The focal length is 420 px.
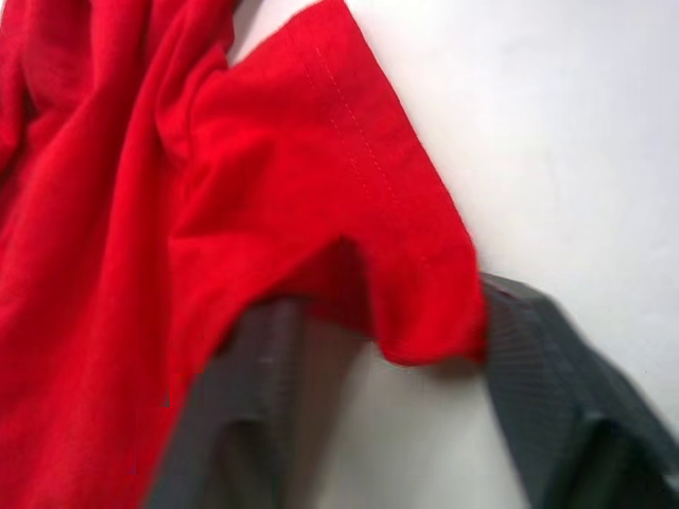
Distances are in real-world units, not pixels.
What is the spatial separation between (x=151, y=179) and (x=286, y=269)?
0.249ft

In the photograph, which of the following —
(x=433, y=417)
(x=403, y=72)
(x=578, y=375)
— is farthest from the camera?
(x=403, y=72)

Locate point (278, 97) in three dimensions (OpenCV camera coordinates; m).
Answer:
(-0.018, -0.046, 0.120)

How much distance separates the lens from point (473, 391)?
0.288 ft

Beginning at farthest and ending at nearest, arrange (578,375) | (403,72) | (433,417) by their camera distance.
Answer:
(403,72)
(433,417)
(578,375)

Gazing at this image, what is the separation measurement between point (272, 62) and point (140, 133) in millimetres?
52

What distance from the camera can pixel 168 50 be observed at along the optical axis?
0.149 meters

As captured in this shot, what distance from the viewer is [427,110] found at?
0.388ft

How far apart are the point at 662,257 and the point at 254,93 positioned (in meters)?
0.111

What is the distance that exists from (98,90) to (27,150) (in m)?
0.050

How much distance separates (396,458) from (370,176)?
0.212 ft

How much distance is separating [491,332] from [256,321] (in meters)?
0.043

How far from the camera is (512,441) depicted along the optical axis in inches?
2.94

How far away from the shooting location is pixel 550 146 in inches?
4.07

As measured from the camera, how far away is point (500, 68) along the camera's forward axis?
4.55 inches

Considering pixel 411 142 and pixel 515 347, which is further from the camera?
pixel 411 142

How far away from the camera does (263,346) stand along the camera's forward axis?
6.7 cm

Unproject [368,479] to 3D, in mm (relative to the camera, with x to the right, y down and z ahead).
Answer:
(6, 48, 88)

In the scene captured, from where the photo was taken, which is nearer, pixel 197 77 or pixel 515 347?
pixel 515 347

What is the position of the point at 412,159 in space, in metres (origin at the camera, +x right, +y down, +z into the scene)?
(0.018, -0.023, 0.103)

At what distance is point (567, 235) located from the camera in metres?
0.095

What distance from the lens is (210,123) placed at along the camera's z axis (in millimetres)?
126
